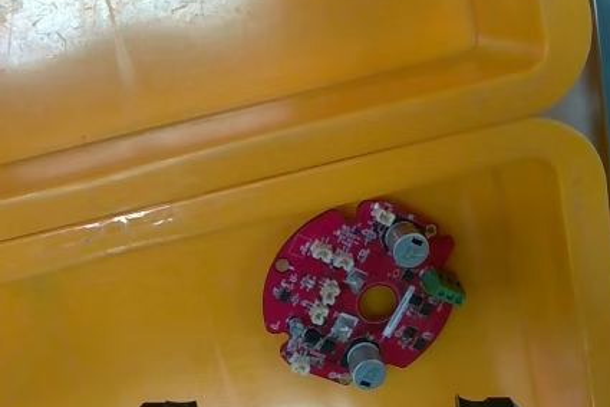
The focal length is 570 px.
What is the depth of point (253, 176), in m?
0.192
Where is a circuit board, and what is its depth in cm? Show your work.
Position in the image: (316, 288)
Edges: (264, 316), (444, 269)
Apparent span = sqrt((444 - 264)^2 + (316 - 269)^2) = 186 px
Physical span ≈ 8.5 cm
Depth = focal length * physical span / apparent span = 570 * 8.5 / 186 = 26.0 cm
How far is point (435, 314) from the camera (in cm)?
27.2
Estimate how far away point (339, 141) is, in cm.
19.0
